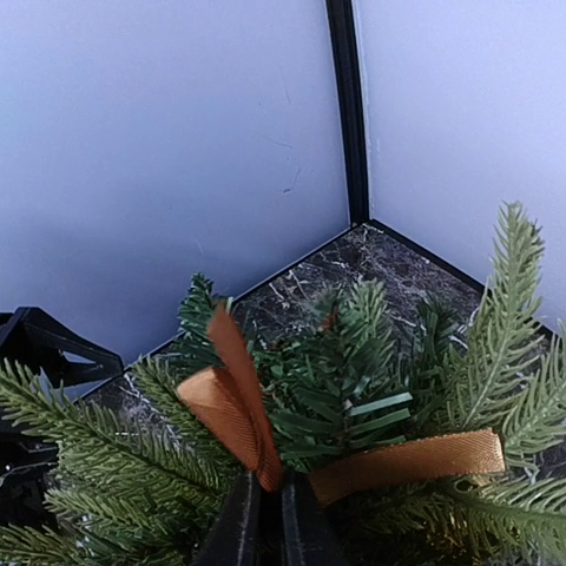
wrist camera: gripper needs up or down to point at the orange ribbon located at (224,397)? Up, in the camera frame.
